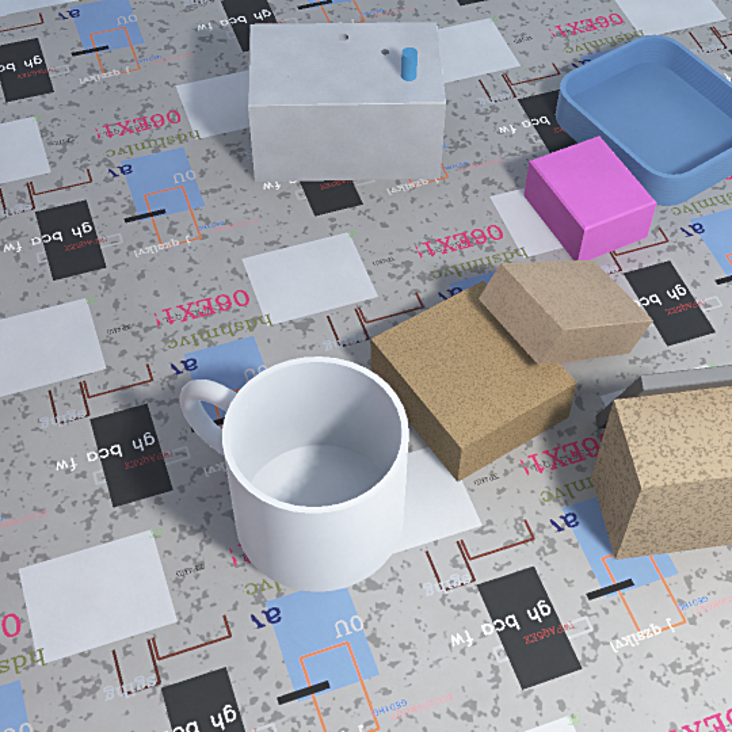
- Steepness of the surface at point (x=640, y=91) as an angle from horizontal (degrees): 0
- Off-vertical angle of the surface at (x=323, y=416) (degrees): 0
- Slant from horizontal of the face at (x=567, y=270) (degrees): 31
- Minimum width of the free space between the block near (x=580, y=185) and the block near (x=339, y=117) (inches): 2
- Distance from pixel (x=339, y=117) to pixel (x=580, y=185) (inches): 6
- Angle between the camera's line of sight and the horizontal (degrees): 54
